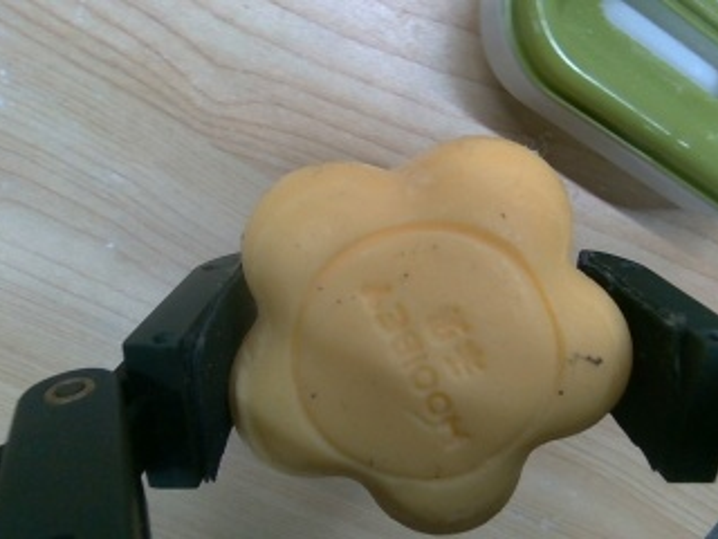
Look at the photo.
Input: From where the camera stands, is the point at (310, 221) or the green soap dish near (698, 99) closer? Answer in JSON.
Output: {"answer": "point at (310, 221)"}
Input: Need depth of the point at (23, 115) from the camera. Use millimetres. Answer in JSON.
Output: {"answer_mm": 128}
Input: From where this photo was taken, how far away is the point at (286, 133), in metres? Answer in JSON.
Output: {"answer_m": 0.128}
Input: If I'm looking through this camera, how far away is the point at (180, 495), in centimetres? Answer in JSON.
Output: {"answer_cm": 15.8}
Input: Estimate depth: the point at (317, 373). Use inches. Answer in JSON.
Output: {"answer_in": 2.6}
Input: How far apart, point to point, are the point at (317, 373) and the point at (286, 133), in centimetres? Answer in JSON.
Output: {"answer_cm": 8.0}
